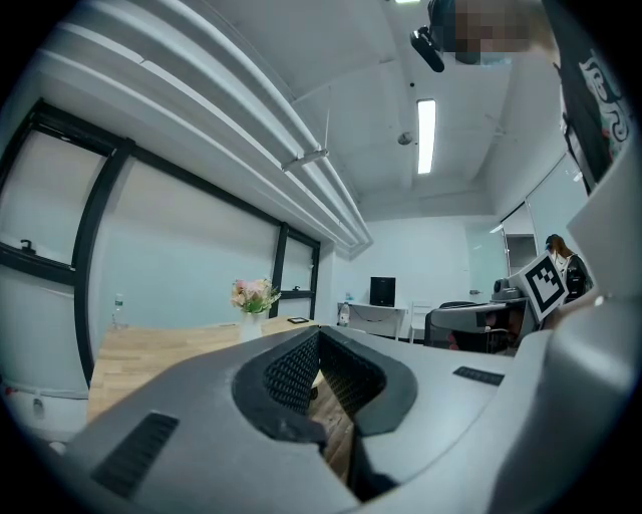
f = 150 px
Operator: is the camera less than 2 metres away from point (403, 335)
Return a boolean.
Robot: false
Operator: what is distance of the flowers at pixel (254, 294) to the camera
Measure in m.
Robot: 0.48 metres
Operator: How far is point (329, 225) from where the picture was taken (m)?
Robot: 2.41 metres
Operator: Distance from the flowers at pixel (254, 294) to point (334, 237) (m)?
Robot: 2.21 metres
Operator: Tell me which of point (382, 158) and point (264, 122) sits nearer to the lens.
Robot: point (264, 122)
